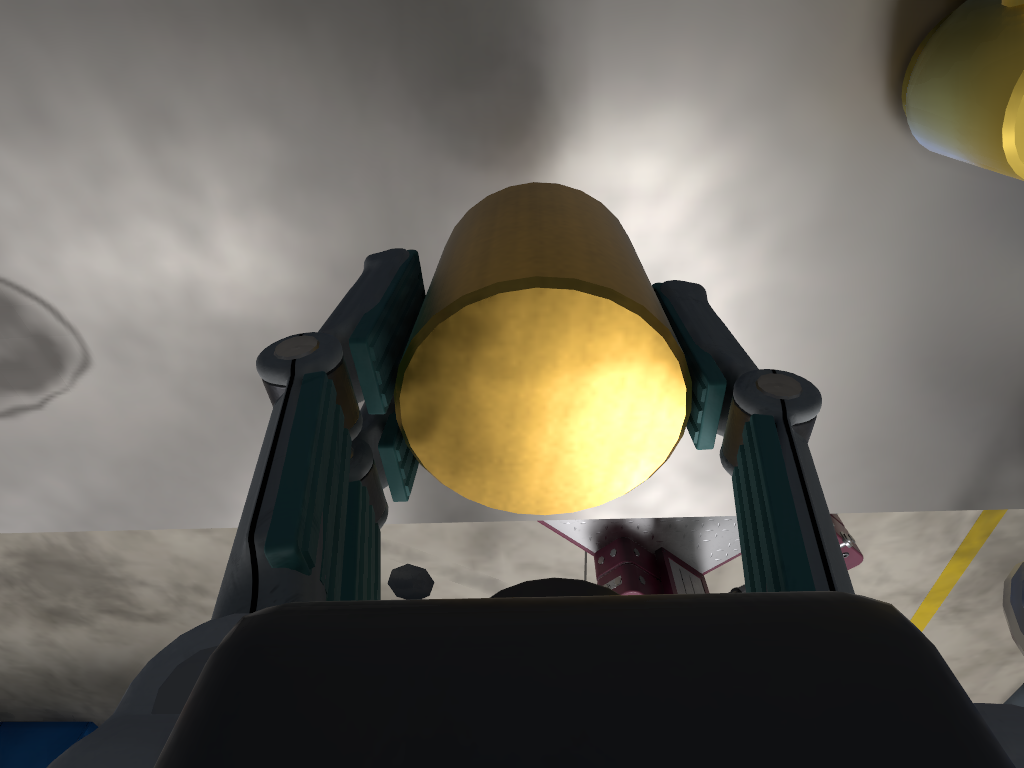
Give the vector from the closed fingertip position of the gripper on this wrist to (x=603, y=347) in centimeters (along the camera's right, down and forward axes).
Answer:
(1.0, 0.2, -3.5)

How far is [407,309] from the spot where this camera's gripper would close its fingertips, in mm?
34

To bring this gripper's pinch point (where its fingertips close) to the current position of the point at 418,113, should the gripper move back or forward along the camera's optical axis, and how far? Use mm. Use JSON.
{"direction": "forward", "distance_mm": 92}

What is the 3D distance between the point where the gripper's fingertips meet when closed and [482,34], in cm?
15.2

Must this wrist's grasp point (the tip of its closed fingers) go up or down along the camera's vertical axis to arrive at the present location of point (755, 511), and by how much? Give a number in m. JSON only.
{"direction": "down", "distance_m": 0.029}

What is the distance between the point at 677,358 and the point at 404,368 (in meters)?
0.05

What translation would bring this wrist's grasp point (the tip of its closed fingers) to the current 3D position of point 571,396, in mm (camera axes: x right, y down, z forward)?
(5, 12, -28)

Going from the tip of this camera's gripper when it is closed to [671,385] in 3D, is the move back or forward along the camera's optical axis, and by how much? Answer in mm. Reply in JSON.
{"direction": "back", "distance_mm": 30}

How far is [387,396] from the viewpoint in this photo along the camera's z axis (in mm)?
105

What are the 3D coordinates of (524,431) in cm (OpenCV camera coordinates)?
(0.3, 1.0, 11.0)

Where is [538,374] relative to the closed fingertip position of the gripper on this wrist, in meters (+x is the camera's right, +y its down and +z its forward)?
(-0.002, 0.007, -0.031)

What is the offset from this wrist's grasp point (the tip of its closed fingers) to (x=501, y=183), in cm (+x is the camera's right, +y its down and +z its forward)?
(-1.2, -8.4, 10.8)

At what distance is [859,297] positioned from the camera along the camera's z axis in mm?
267

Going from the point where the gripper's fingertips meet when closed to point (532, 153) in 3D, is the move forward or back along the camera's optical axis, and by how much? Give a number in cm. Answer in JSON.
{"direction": "forward", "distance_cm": 10.0}

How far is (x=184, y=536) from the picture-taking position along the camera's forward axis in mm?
1753

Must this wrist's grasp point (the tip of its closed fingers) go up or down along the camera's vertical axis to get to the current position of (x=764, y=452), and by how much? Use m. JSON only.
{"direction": "down", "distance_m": 0.020}

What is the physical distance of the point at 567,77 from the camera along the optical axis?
0.705 ft

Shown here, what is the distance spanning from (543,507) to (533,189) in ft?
0.28

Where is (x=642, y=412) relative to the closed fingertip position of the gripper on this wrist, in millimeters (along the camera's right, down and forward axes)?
(20, 15, -26)

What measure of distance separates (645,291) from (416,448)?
2.32 inches
